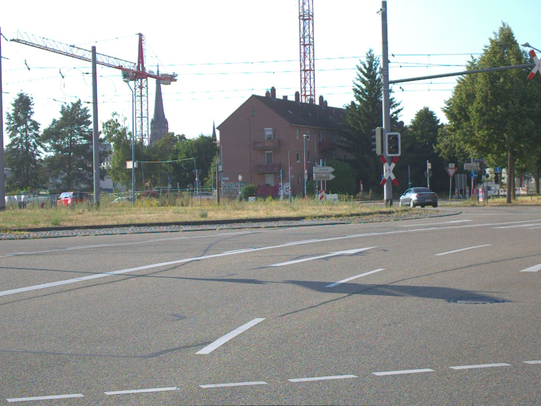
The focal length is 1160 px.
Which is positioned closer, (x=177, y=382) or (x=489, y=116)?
(x=177, y=382)

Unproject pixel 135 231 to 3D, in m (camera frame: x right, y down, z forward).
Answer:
(-3.58, 0.74, 30.76)

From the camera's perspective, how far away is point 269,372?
30.7ft

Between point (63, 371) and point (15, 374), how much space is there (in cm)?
38

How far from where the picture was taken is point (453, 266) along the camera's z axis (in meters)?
19.7

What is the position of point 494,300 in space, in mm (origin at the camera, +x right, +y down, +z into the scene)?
(2868, 1232, 14807)

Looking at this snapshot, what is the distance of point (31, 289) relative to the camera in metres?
16.3

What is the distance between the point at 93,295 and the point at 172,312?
2.41 m

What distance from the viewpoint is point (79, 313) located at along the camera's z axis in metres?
13.5

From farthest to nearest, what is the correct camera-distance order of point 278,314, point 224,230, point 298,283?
point 224,230 > point 298,283 > point 278,314

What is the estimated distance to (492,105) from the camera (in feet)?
254

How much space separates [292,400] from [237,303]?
6414 millimetres

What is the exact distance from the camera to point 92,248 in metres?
24.7

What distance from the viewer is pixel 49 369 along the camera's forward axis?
31.1 feet

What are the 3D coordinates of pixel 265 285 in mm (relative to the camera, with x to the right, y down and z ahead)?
(-70, 1183, 16822)

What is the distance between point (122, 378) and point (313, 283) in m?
8.27

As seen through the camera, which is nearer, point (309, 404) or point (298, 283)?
point (309, 404)

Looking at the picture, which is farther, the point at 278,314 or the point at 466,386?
the point at 278,314

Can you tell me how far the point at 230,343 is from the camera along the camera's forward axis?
10.9 meters

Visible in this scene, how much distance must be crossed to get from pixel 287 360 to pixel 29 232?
71.3ft

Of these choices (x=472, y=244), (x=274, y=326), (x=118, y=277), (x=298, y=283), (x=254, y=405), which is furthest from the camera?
(x=472, y=244)

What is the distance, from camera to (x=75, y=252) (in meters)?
23.8

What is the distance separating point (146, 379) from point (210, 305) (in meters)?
5.28
